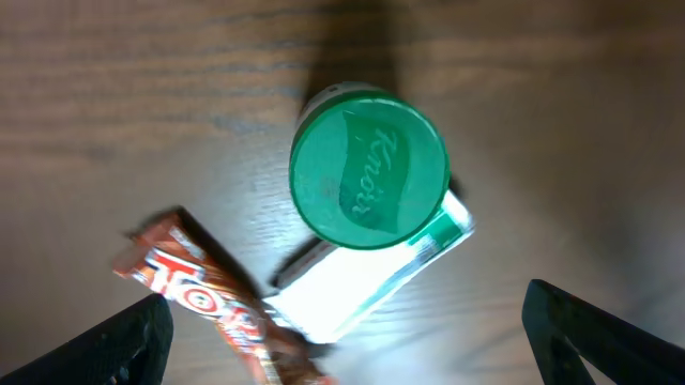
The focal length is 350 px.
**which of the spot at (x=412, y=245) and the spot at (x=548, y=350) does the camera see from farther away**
The spot at (x=412, y=245), it's more distant.

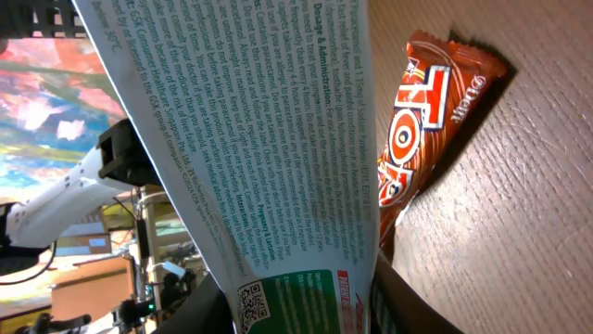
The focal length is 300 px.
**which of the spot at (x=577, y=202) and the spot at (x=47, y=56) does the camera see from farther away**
The spot at (x=47, y=56), it's more distant.

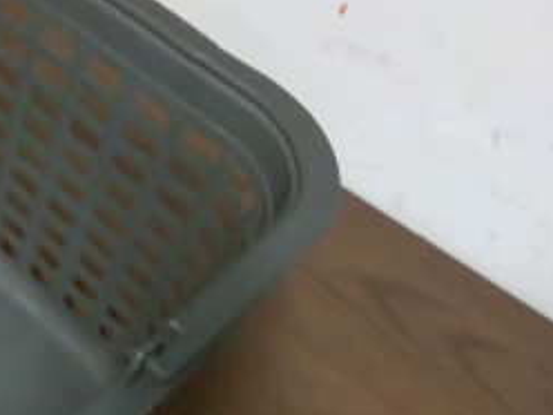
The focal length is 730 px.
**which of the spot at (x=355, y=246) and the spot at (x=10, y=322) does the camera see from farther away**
The spot at (x=355, y=246), it's more distant.

